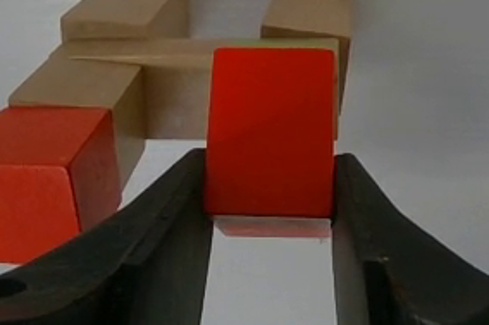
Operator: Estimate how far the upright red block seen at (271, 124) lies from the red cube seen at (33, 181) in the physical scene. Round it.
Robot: Roughly 5cm.
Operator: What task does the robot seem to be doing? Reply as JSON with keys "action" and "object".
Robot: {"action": "picking up or placing", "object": "red block"}
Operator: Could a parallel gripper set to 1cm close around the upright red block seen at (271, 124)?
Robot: No
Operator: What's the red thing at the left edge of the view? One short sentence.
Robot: It's a red cube-shaped block.
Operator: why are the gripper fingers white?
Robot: They aren't, they're black.
